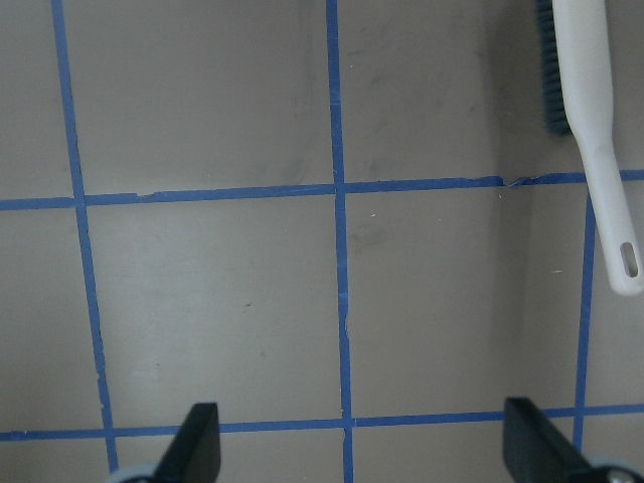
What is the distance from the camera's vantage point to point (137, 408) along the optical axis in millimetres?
477

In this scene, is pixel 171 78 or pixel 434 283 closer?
pixel 171 78

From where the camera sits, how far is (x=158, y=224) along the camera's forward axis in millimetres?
444

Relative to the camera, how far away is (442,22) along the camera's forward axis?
41.3 cm

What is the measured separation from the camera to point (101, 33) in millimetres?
412

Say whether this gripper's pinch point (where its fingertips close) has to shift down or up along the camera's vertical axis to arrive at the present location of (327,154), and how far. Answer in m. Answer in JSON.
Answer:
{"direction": "up", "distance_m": 0.138}

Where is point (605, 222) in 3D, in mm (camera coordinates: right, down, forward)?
(222, -12, 372)

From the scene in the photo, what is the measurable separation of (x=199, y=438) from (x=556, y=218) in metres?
0.416

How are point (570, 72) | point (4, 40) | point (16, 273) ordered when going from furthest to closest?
1. point (16, 273)
2. point (4, 40)
3. point (570, 72)

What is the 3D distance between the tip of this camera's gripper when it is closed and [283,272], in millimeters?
299

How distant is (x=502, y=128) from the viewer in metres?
0.430

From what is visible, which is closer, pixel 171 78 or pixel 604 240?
pixel 604 240

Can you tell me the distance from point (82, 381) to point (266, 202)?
0.264 m

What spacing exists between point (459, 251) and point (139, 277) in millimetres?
312

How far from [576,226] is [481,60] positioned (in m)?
0.182

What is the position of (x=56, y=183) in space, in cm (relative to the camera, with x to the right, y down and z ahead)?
(-25.5, -5.1, 43.6)

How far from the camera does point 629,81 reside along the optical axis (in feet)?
1.386

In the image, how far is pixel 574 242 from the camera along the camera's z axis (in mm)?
449

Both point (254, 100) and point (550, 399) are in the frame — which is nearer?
point (254, 100)

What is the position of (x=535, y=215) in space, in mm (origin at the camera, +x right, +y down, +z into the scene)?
(198, -22, 444)

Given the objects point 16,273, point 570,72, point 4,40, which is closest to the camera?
point 570,72

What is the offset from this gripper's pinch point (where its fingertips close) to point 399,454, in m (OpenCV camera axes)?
(0.064, 0.166, 0.327)

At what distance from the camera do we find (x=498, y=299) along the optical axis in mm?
458

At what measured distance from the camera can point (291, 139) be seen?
430 mm

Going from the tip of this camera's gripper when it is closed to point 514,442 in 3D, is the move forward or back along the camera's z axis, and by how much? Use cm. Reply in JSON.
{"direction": "back", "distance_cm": 2.2}

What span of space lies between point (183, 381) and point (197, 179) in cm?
20.5

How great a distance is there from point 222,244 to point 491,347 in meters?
0.285
